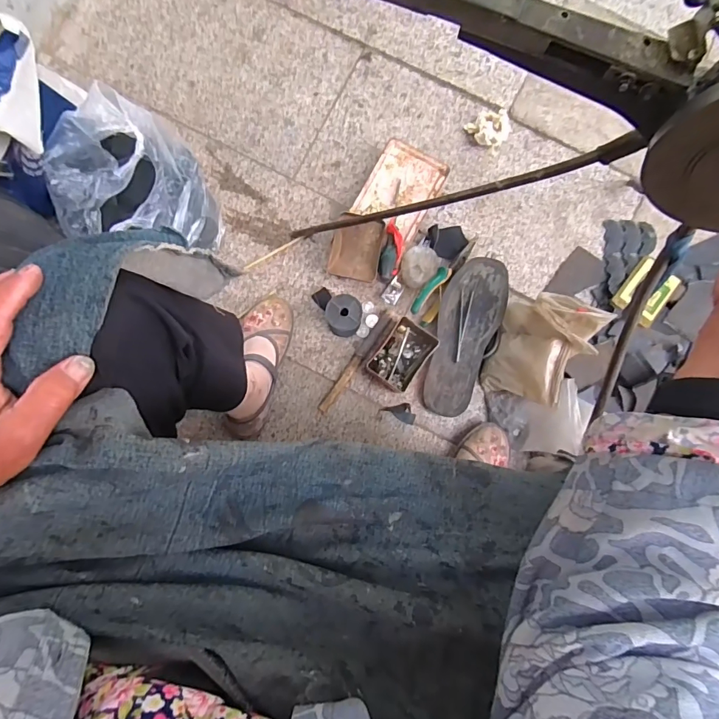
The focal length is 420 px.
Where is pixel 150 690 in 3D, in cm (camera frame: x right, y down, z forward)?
(-10.9, 17.2, 21.6)

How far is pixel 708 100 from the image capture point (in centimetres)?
27.0

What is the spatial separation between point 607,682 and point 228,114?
0.93m

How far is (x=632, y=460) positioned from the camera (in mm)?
242

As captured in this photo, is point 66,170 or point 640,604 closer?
point 640,604

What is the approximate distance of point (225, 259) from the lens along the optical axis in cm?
76.4

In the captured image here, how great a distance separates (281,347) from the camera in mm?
704

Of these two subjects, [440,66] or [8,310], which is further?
[440,66]

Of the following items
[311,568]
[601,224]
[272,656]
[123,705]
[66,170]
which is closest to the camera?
[123,705]

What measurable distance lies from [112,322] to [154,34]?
0.82 meters

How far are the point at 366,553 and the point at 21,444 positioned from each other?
0.769 feet

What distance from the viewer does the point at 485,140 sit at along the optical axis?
757 mm

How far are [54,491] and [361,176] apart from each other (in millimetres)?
706

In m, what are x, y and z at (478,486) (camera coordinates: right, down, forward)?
(0.090, 0.096, 0.314)

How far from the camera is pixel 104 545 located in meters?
0.28

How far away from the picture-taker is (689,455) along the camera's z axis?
0.750 ft

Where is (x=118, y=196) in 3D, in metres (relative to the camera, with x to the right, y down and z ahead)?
(-0.378, -0.256, 0.655)

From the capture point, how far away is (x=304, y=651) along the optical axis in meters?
0.26

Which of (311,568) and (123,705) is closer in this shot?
(123,705)

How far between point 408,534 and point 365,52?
0.87 m

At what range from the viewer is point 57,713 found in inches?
7.43

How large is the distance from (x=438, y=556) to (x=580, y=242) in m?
0.69

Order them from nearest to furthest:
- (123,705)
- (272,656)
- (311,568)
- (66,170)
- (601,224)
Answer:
(123,705)
(272,656)
(311,568)
(66,170)
(601,224)
